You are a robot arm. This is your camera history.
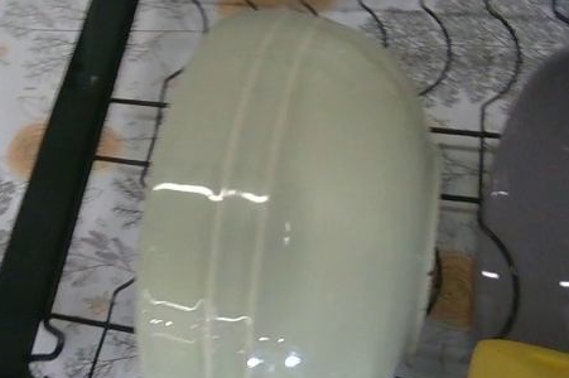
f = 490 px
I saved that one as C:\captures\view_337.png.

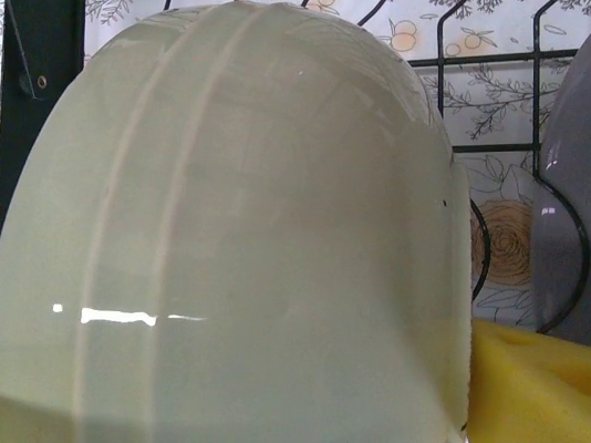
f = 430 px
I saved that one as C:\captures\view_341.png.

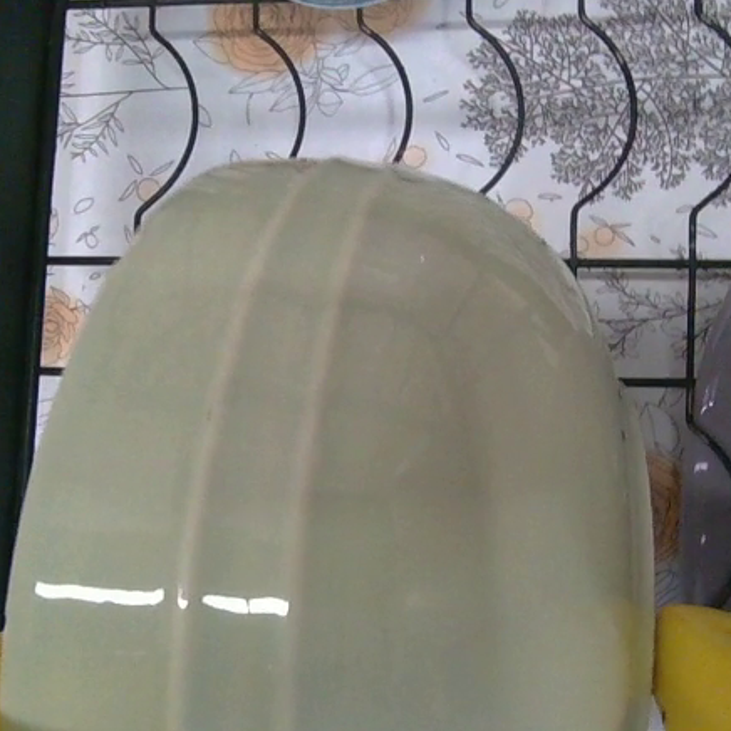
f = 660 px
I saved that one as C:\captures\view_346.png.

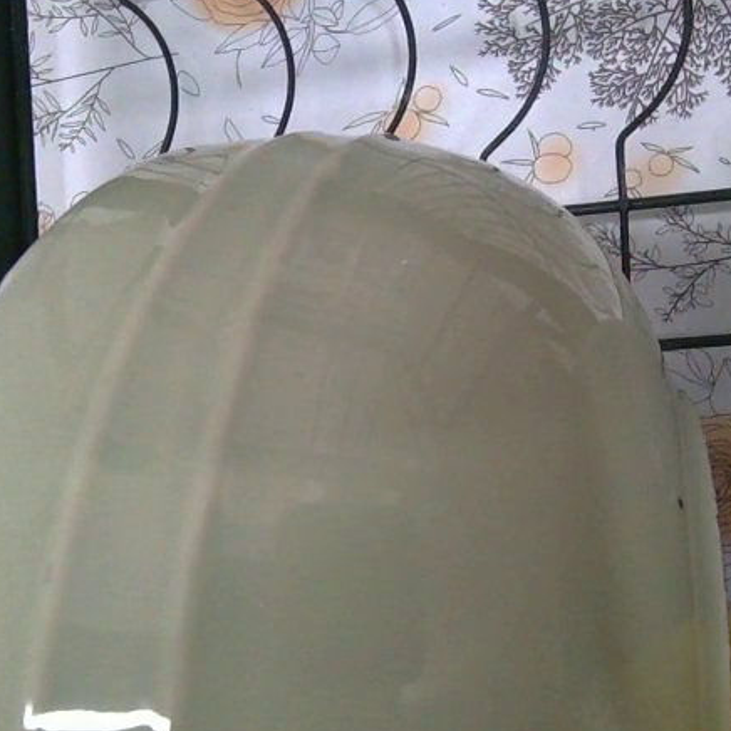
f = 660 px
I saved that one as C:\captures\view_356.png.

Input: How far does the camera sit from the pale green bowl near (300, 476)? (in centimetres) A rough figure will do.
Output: Approximately 6 cm.
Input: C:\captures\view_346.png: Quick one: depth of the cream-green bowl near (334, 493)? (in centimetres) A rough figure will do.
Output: Approximately 7 cm.
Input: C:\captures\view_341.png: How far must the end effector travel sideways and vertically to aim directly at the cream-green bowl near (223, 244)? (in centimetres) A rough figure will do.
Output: 0 cm to the left and 4 cm up.
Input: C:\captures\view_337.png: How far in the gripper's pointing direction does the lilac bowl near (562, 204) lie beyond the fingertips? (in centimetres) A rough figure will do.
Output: Approximately 11 cm.
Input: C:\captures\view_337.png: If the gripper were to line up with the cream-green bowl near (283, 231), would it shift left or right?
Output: Right.
